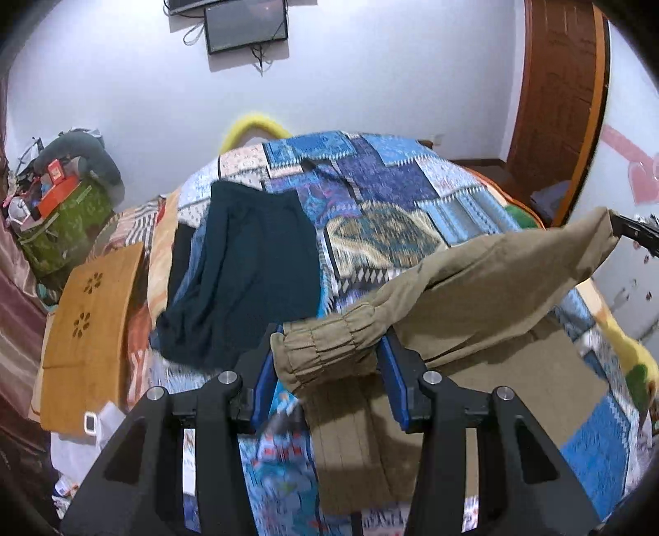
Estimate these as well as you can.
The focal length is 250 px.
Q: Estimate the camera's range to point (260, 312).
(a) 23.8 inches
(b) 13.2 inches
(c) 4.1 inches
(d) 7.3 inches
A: b
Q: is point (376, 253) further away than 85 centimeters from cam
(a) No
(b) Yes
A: a
